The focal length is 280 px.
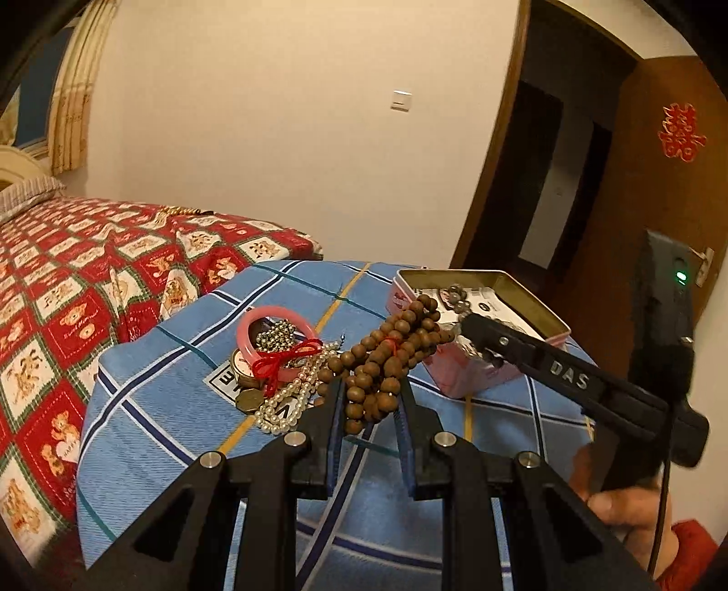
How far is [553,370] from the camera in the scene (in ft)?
0.334

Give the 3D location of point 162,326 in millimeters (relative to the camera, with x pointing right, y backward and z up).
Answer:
(-186, -205, -11)

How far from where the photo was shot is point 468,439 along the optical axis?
0.201m

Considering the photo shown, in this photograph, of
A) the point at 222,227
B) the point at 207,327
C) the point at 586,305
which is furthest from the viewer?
the point at 586,305

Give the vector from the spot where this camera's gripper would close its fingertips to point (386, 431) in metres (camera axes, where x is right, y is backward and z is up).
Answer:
(0.015, -0.065, -0.052)

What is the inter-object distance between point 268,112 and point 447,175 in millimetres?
959

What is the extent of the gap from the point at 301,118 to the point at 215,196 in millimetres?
682

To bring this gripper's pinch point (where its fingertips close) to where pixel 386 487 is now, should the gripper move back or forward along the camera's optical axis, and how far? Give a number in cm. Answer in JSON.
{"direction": "forward", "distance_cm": 2.6}

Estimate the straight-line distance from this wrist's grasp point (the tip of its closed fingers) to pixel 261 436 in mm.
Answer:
92

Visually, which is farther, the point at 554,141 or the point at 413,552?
the point at 554,141

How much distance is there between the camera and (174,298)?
0.262 meters

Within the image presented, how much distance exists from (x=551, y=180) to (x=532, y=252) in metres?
0.886

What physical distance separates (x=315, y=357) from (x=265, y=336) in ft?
0.165

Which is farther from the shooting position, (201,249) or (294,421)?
(201,249)

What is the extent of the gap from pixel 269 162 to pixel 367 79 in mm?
653

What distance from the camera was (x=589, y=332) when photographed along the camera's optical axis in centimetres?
113.6

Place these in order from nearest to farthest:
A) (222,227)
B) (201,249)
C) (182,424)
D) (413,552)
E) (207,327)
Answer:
(413,552)
(182,424)
(207,327)
(201,249)
(222,227)

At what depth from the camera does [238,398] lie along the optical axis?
0.186 m

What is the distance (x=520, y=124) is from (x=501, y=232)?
1.228 m

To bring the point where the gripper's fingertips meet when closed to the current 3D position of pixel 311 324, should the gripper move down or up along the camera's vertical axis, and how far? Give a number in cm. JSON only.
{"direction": "up", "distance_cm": 2.5}

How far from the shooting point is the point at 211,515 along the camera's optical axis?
0.047m

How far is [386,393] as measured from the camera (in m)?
0.109

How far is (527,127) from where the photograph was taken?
2.030 meters

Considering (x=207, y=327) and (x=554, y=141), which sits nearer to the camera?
(x=207, y=327)

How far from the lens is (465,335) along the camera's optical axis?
18.7 centimetres

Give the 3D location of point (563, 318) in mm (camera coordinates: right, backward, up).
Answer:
(1213, -1426, -29)

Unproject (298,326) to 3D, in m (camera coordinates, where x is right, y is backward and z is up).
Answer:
(-0.064, -0.256, -0.012)
